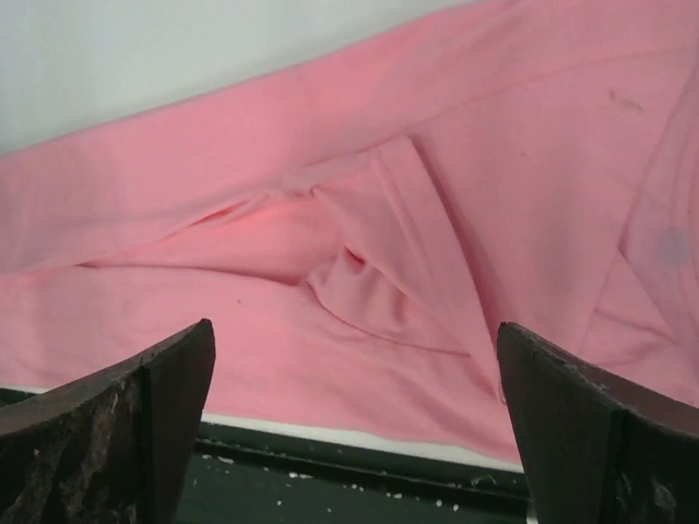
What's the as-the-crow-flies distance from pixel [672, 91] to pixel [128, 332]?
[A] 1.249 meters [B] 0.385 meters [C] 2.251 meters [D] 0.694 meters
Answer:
B
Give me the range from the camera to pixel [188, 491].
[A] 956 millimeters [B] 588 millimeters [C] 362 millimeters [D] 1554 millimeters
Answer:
C
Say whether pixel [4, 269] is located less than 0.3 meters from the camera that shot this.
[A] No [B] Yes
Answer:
A
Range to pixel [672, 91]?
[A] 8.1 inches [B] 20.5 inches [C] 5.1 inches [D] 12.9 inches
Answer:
A
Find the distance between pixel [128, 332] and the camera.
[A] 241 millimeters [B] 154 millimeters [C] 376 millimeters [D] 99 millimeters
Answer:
C
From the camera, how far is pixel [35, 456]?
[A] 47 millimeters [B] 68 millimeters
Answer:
B
